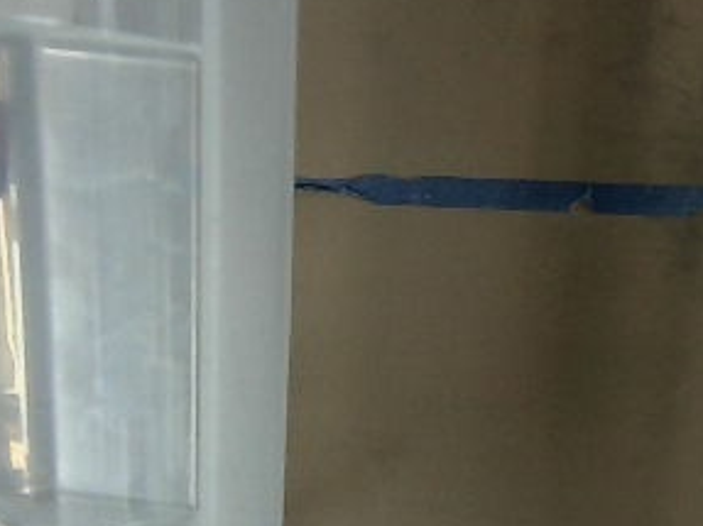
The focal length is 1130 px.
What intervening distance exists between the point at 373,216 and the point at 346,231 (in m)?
0.010

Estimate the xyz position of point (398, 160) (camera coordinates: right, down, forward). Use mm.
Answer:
(15, -32, 358)

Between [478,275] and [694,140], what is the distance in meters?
0.080

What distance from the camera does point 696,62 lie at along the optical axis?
33.6 centimetres

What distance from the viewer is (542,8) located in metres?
0.339

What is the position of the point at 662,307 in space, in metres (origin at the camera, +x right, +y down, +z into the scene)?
(0.100, 0.014, 0.357)

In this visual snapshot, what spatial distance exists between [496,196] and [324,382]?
0.085 metres

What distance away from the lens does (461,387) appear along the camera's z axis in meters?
0.374

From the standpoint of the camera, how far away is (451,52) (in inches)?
13.65

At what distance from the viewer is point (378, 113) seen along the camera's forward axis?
0.355 m

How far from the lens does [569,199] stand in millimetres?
353

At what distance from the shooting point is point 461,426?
0.378 m

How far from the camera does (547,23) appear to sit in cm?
34.0

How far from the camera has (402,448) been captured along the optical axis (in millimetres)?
383

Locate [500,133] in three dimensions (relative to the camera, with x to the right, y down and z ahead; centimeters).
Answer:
(4.6, -4.0, 35.1)
